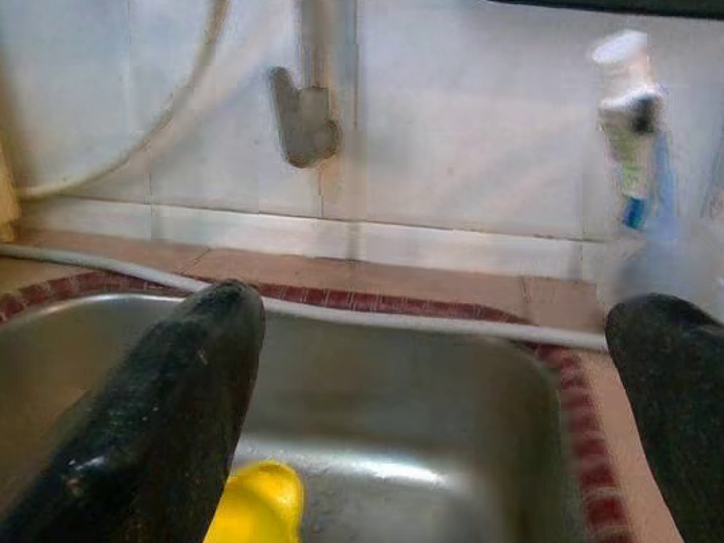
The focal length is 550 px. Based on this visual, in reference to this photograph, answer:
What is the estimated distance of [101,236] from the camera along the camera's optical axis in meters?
0.521

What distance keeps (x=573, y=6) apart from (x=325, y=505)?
41.0cm

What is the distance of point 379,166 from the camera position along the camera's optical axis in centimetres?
44.7

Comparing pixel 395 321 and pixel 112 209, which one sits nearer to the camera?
pixel 395 321

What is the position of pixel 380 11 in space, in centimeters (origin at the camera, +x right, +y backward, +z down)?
(1.4, -40.4, -19.4)

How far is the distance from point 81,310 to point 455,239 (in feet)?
0.993

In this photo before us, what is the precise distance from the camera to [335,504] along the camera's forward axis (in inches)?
16.61

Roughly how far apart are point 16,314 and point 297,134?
0.799ft

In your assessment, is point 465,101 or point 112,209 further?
point 112,209

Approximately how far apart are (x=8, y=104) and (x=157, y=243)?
0.173 meters

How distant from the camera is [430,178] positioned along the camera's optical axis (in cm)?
44.2

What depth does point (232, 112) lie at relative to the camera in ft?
1.491

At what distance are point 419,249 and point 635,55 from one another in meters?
0.224

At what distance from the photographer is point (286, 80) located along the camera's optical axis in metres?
0.367

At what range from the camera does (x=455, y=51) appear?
0.404 meters

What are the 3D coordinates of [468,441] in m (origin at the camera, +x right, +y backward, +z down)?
(0.081, -0.408, 0.129)

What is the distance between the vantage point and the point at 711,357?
7.0 centimetres

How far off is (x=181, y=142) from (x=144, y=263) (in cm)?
10.8

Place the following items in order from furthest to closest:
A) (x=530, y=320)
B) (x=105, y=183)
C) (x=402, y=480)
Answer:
(x=105, y=183) → (x=402, y=480) → (x=530, y=320)

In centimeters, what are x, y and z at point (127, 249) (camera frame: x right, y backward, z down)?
(-21.0, -49.6, -1.9)

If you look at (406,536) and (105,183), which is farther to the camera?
(105,183)

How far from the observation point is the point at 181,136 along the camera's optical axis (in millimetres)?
471

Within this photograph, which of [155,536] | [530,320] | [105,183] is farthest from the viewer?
[105,183]
